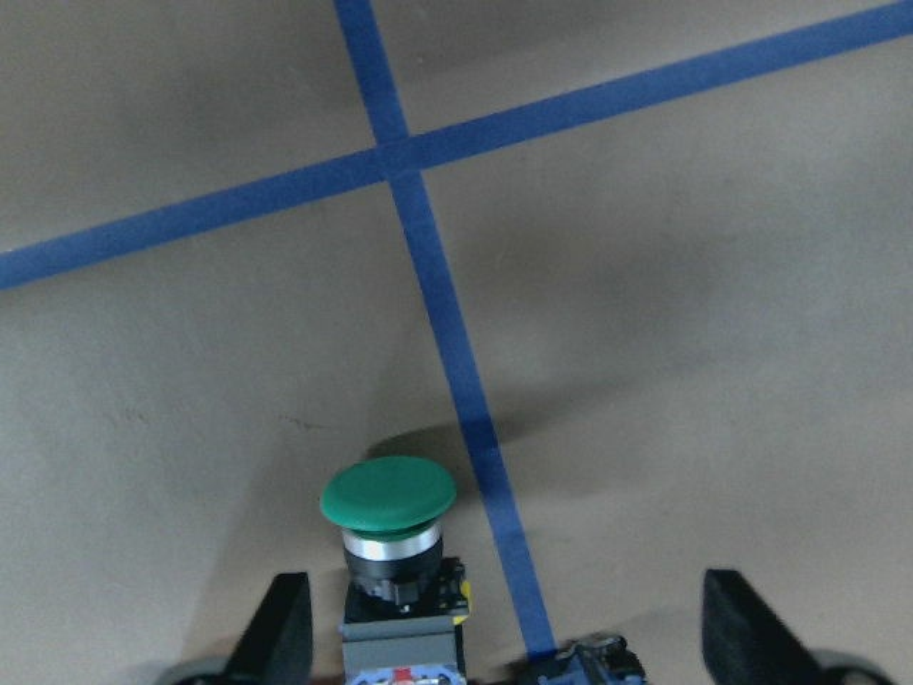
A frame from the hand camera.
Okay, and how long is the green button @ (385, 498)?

37 mm

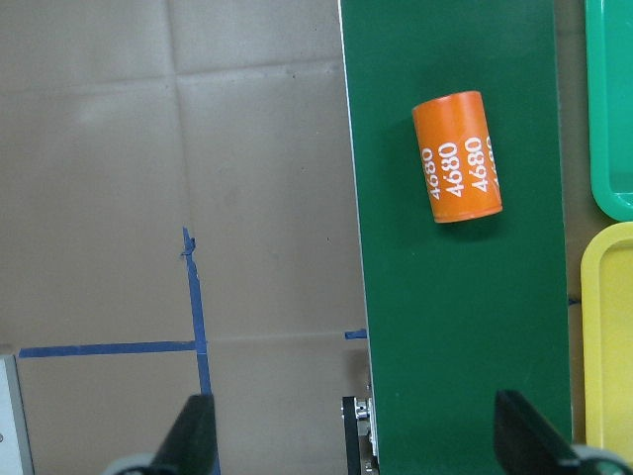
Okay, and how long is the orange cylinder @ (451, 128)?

83 mm

